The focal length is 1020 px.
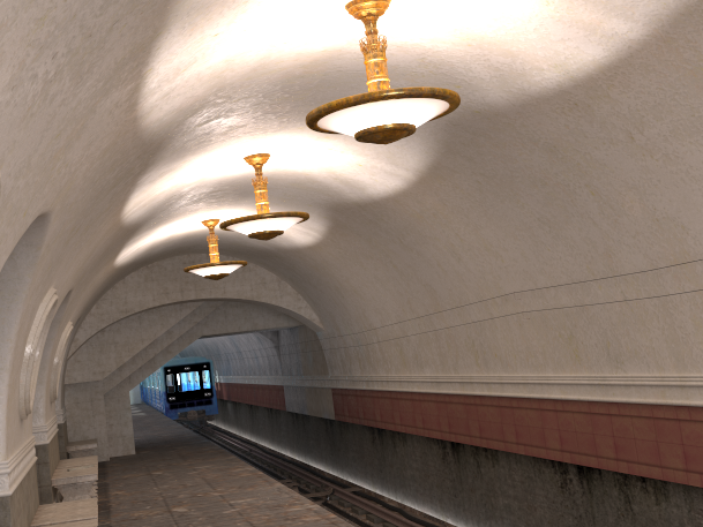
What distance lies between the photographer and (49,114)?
14.9ft

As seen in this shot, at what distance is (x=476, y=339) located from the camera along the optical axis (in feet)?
43.7

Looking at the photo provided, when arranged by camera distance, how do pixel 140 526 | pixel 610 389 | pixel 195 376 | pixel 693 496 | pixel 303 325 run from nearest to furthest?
pixel 693 496 → pixel 610 389 → pixel 140 526 → pixel 303 325 → pixel 195 376

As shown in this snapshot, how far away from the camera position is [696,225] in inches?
317

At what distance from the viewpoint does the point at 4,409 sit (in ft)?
25.0

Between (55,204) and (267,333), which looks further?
(267,333)

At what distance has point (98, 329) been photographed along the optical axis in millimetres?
20029

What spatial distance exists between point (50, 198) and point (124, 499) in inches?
365

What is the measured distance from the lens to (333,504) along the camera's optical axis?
19.1 metres

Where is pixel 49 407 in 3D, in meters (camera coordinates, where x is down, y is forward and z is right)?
(2.07, 14.40, -4.32)

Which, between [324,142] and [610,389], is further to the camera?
[324,142]

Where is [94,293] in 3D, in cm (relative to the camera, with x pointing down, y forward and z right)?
(52, 1721, -439)

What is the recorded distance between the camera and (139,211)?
1186 centimetres

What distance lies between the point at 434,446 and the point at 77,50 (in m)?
12.5

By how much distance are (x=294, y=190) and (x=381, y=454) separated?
7130mm

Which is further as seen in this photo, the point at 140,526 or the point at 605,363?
the point at 140,526

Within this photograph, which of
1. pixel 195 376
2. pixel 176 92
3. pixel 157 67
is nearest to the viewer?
pixel 157 67

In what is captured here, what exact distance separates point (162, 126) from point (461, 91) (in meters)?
2.52

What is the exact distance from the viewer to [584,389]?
10.7m

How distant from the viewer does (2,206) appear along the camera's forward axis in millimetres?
4640

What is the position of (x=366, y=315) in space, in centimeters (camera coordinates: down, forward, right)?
(89, 1771, 25)

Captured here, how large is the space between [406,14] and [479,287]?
5952 mm

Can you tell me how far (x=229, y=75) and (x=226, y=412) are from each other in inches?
1364
